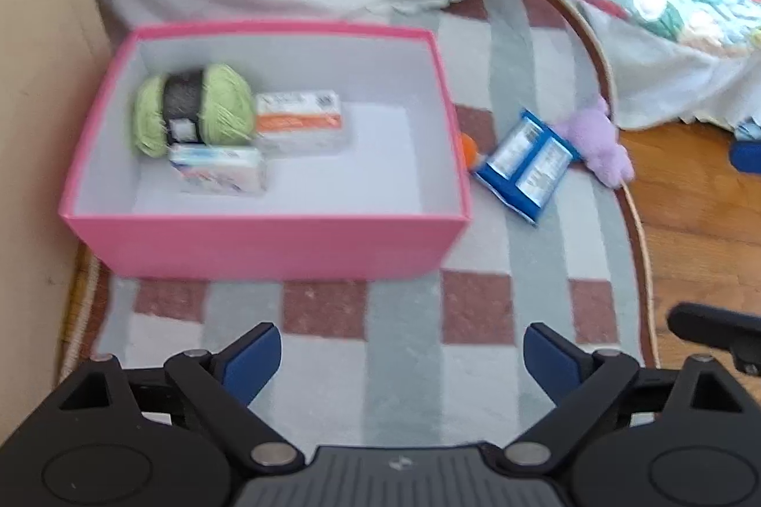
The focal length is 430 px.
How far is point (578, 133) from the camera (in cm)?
46.4
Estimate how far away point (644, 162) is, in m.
0.520
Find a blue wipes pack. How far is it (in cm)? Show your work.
Location: (530, 159)
Endpoints: (500, 143), (555, 188)
Apparent size = sqrt((555 - 500)**2 + (188 - 143)**2) = 71 px
True size ~ 7.5 cm
Depth = focal length * true size / apparent size = 430 * 7.5 / 71 = 45.4 cm
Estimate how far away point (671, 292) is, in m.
0.433
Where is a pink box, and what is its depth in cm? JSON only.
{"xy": [395, 227], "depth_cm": 28.3}
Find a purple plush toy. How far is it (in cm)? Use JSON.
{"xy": [588, 128], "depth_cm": 46.3}
